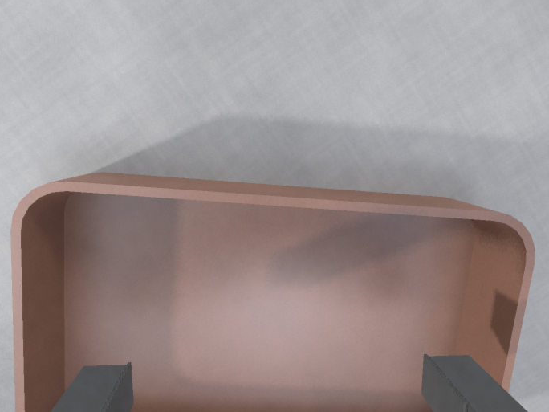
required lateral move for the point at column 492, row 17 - Right
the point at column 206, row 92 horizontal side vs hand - Left
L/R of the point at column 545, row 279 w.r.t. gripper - Right
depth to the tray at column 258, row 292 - 0.16 meters
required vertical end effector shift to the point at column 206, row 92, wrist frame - 0.10 meters up
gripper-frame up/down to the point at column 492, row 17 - 0.13 meters up
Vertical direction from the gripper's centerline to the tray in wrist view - Up
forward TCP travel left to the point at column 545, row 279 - 0.04 meters
